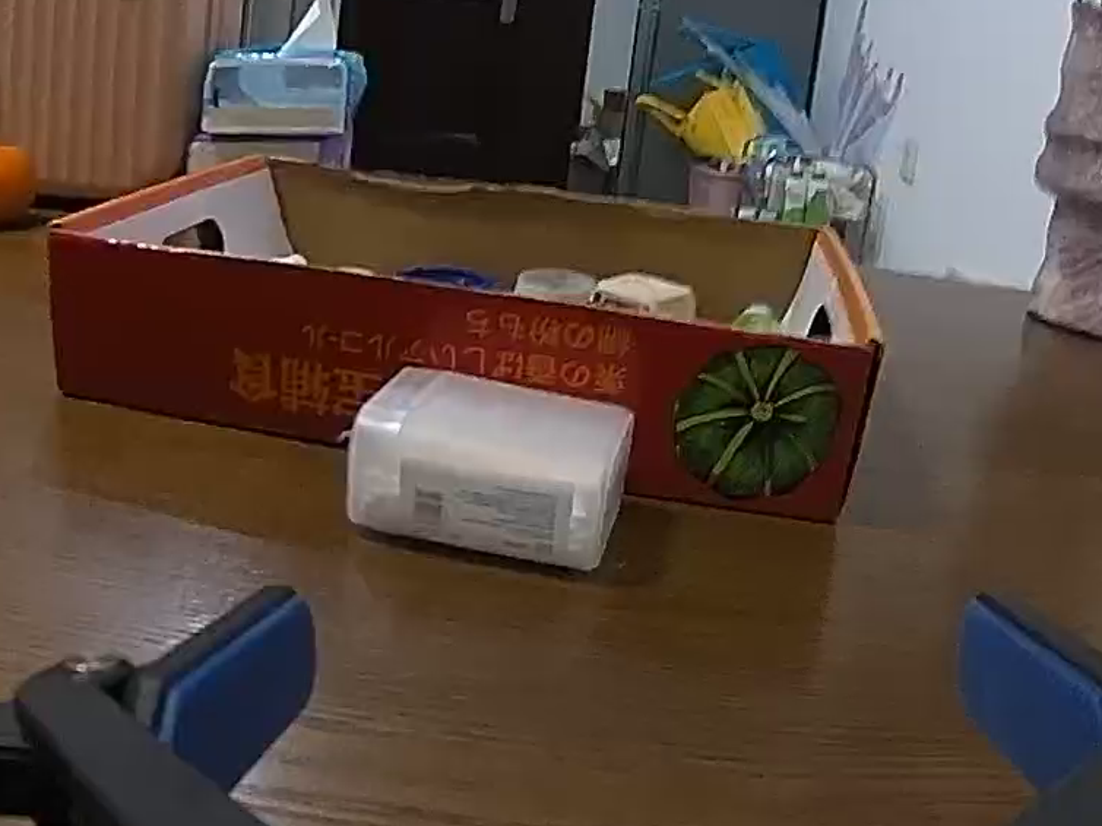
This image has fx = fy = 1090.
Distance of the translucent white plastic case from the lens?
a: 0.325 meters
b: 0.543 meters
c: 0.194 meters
a
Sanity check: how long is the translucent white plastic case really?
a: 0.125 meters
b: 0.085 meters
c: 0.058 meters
b
